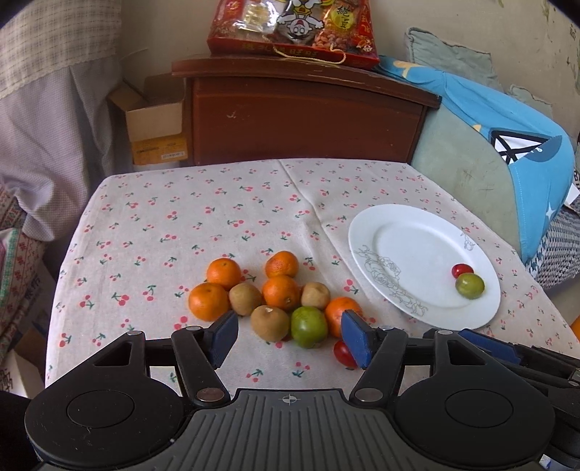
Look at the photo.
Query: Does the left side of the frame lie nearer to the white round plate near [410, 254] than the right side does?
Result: no
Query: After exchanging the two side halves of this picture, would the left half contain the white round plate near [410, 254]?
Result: yes
